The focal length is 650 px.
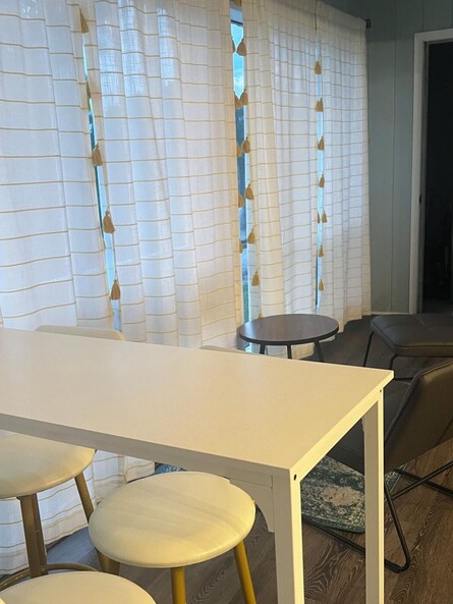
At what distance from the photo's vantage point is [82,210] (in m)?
2.51

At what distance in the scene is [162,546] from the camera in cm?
132

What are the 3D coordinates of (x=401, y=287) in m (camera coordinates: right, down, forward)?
(1.53, -0.12, 5.64)

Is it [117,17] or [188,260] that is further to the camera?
[188,260]

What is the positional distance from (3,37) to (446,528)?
234 centimetres

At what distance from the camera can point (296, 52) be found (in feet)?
13.8

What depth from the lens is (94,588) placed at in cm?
119

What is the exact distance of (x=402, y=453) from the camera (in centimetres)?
206

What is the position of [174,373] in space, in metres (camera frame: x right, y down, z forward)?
(-0.11, 0.15, 1.41)

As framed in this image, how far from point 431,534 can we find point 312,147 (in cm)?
287

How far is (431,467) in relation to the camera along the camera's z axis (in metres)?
2.89

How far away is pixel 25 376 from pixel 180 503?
0.45 meters

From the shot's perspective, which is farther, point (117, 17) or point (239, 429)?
point (117, 17)

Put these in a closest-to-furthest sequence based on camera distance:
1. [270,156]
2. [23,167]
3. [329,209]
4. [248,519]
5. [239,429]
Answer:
1. [239,429]
2. [248,519]
3. [23,167]
4. [270,156]
5. [329,209]

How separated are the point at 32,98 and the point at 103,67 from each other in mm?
430

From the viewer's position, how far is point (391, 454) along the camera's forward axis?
202 centimetres

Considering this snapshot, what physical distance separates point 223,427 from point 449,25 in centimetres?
493

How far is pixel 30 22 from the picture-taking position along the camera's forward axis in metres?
2.30

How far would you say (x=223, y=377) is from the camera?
1.37 metres

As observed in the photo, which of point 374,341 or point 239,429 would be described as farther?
point 374,341

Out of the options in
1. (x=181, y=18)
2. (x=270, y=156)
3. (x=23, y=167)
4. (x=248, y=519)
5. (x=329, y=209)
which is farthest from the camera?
(x=329, y=209)

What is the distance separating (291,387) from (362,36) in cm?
468

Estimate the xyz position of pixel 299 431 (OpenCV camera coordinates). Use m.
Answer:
(0.12, 0.21, 1.06)
